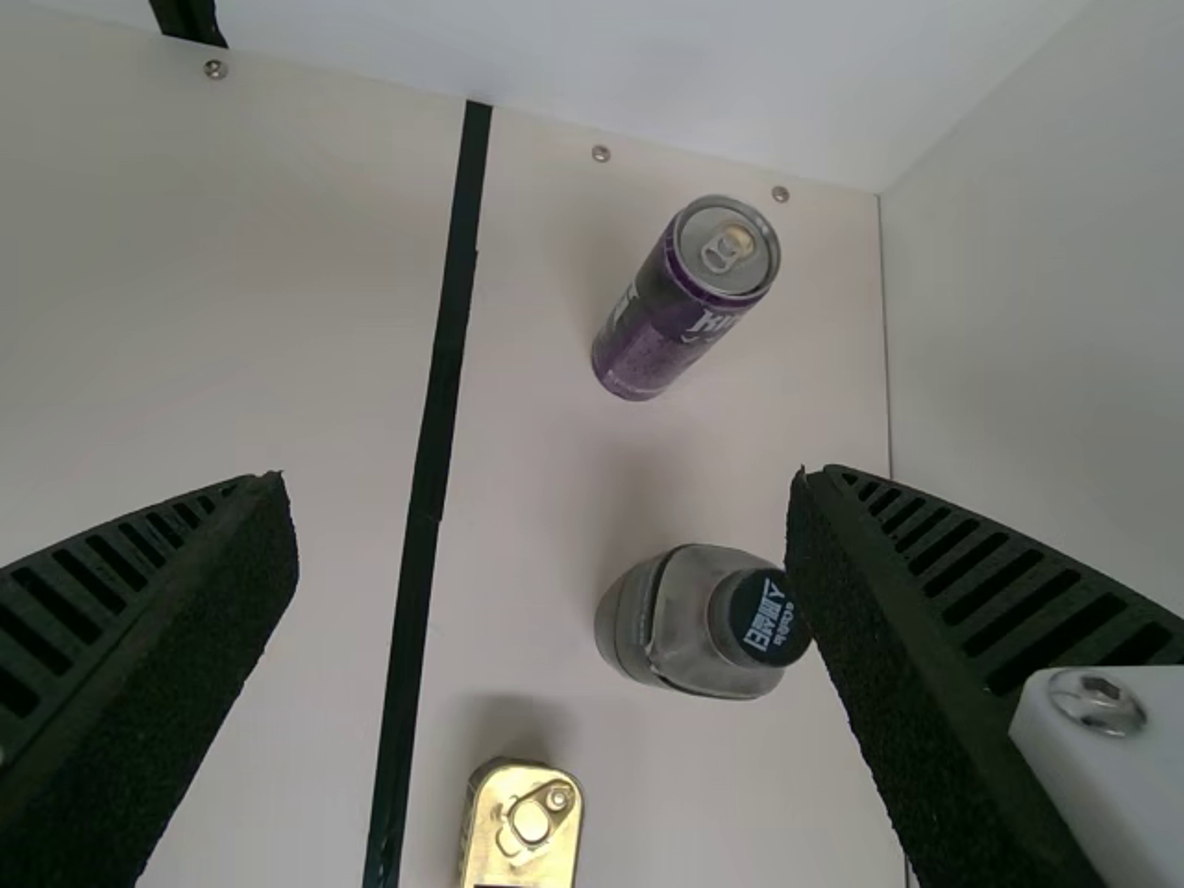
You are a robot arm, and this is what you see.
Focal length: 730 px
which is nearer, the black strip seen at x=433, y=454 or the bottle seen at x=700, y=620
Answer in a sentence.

Between the bottle seen at x=700, y=620 and the black strip seen at x=433, y=454, the nearer to the camera turns out to be the bottle.

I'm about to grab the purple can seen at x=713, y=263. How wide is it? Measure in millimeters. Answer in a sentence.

The physical width of the purple can seen at x=713, y=263 comes out to 52 mm.

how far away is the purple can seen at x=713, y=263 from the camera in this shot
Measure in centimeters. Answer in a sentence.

The estimated depth of the purple can seen at x=713, y=263 from the camera is 33.7 cm.

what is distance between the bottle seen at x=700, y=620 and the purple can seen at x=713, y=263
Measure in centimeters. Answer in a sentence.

The vector from the bottle seen at x=700, y=620 to the purple can seen at x=713, y=263 has a length of 16.1 cm.

